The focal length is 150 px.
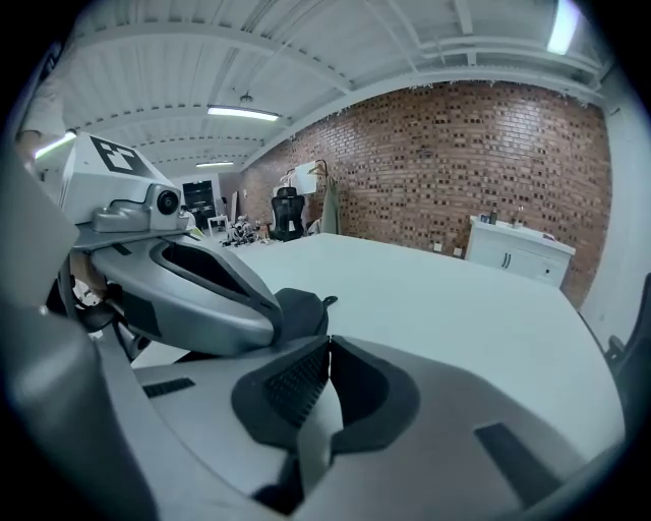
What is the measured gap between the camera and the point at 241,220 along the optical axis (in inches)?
219.83

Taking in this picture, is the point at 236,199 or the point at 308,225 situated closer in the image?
the point at 308,225

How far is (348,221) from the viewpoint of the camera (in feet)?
8.06

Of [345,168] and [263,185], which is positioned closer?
[345,168]

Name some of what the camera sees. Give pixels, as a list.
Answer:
- case [300, 311]

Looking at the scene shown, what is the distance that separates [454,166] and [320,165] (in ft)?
5.53

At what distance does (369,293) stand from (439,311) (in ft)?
0.36

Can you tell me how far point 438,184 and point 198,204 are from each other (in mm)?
7441

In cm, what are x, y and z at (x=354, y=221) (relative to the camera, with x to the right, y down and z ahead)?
(40.0, -63.5, 237.5)

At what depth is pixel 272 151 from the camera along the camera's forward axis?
3354mm

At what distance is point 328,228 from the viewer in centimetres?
216.4

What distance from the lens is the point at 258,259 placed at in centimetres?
41.1

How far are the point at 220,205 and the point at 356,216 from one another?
6097mm

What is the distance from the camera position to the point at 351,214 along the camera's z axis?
237.5 cm

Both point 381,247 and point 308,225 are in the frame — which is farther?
point 308,225

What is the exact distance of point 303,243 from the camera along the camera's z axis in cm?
52.7

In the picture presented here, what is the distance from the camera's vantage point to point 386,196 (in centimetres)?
190.6

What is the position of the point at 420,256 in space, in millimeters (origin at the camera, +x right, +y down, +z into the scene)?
(240, -12, 372)
